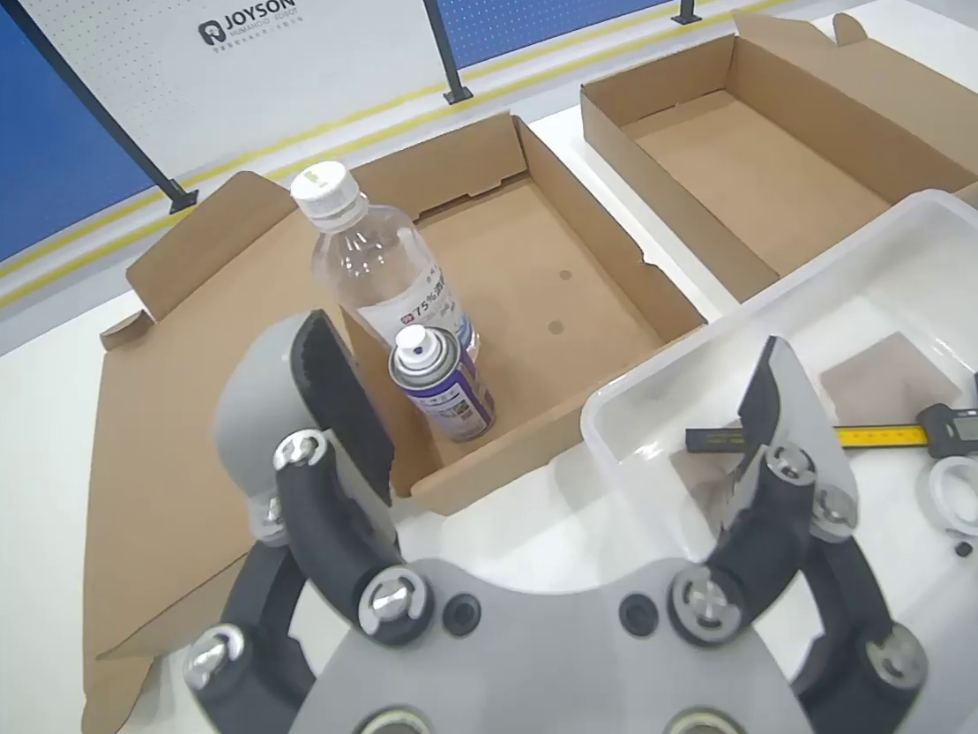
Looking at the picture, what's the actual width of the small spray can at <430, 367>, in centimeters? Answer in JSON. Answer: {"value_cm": 4.2}
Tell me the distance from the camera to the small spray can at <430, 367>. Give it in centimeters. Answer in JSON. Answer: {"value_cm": 23.7}
